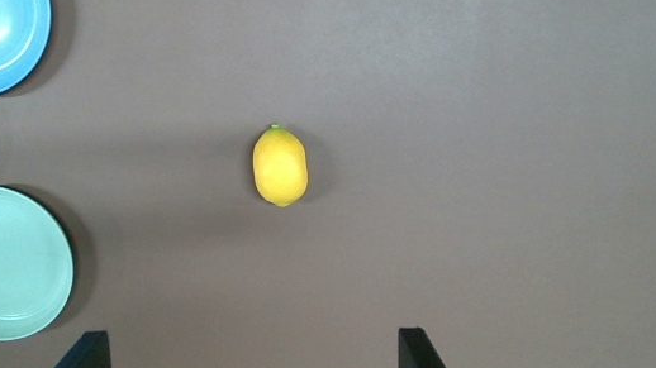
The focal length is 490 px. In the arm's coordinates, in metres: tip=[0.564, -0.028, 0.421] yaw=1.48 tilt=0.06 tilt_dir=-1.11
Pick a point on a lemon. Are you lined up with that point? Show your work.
Lemon: pixel (280, 162)
Going straight down, the gripper lands at: (292, 162)
Error right in the image ≈ -0.013 m
Error up in the image ≈ 0.001 m
Image right, in the arm's axes = (cos(yaw), sin(yaw)) = (cos(1.48), sin(1.48)) = (0.091, 0.996)
Image up, in the arm's axes = (-sin(yaw), cos(yaw)) = (-0.996, 0.091)
Move = error right × image right + error up × image up = -0.013 × (0.091, 0.996) + 0.001 × (-0.996, 0.091) = (-0.002, -0.013) m
Target = tip + move = (0.564, -0.028) + (-0.002, -0.013) = (0.562, -0.041) m
Length of the move = √((-0.002)² + (-0.013)²) = 0.013 m
Lined up (within 0.02 m)? 0.013 < 0.02, so yes
